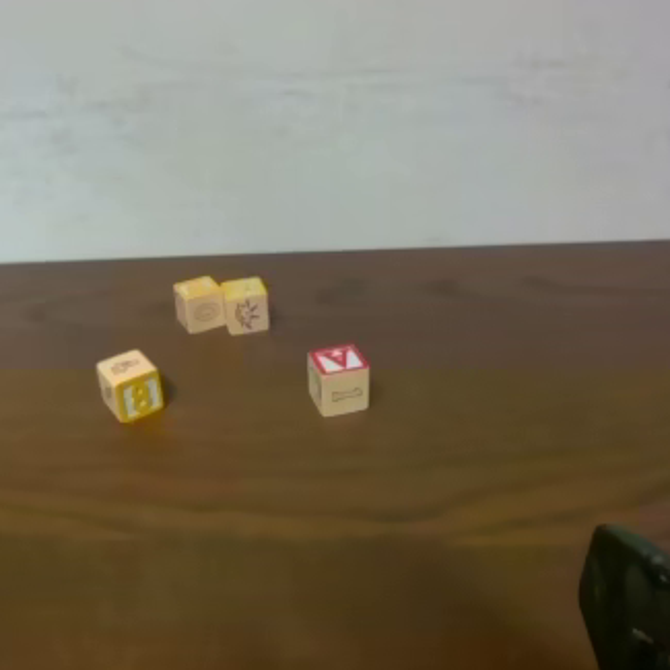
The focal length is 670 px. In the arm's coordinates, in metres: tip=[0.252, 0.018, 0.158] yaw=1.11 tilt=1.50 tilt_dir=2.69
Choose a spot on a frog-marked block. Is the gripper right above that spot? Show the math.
Frog-marked block: at (126, 374)
Where the gripper would land: below the picture
Offset right in the picture ≈ -0.080 m
Offset up in the picture ≈ 0.272 m
Picture right, in the arm's axes = (cos(yaw), sin(yaw)) = (cos(1.11), sin(1.11)) = (0.445, 0.896)
Picture up, in the arm's axes = (-sin(yaw), cos(yaw)) = (-0.896, 0.445)
Move = offset right * picture right + offset up * picture up = -0.080 * (0.445, 0.896) + 0.272 * (-0.896, 0.445) = (-0.279, 0.049) m
New position = tip + move = (0.252, 0.018) + (-0.279, 0.049) = (-0.027, 0.067) m
Length of the move = sqrt((-0.279)^2 + 0.049^2) = 0.283 m
Lined up (within 0.02 m)? 0.283 >= 0.02, so no
